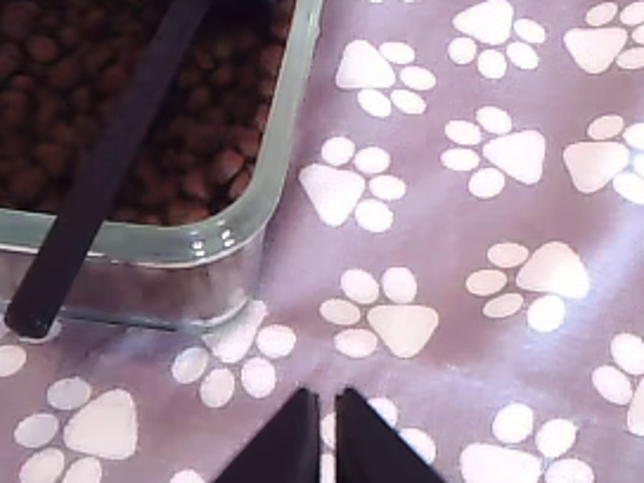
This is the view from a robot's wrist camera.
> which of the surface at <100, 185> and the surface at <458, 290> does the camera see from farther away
the surface at <458, 290>
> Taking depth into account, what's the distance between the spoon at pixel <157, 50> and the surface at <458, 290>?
0.105 m
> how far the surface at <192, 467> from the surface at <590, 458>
0.099 m
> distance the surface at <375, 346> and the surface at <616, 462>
0.067 m
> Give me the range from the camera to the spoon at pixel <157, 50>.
0.265 m
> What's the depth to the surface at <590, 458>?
0.271 m
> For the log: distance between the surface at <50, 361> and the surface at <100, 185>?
0.069 m
